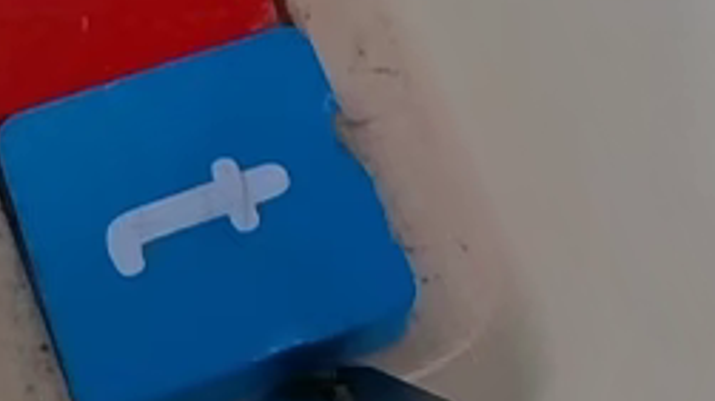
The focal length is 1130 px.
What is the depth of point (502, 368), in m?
0.11
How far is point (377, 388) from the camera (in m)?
0.09
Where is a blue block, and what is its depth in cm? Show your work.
Pixel: (212, 248)
Edges: (38, 289), (366, 174)
Span in the image = √((366 - 38)² + (289 - 174)²) = 348 px
Physical span ≈ 3.1 cm
Distance = focal length · physical span / span in the image = 1130 · 3.1 / 348 = 10.1 cm
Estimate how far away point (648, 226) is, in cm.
11.4
